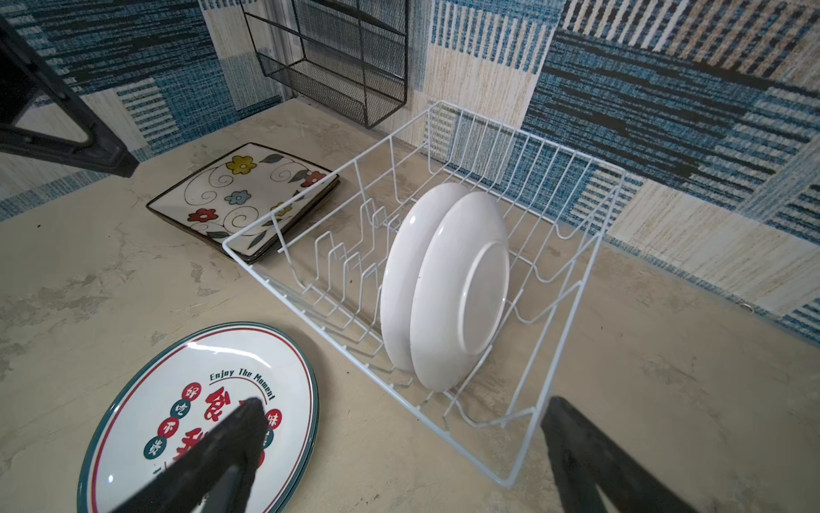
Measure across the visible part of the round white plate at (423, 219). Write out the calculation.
Physical size ≈ 15.6 cm
Edges: (387, 354), (440, 184)
Size in pixels = √((440 - 387)² + (354 - 184)²) = 178 px
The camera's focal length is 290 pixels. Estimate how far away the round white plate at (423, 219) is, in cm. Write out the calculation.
Depth = focal length × physical size / size in pixels = 290 × 15.6 / 178 = 25.4 cm
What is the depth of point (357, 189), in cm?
55.4
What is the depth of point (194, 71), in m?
0.635
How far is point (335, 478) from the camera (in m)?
0.282
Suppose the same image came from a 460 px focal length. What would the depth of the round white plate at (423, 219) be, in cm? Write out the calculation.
Depth = focal length × physical size / size in pixels = 460 × 15.6 / 178 = 40.3 cm
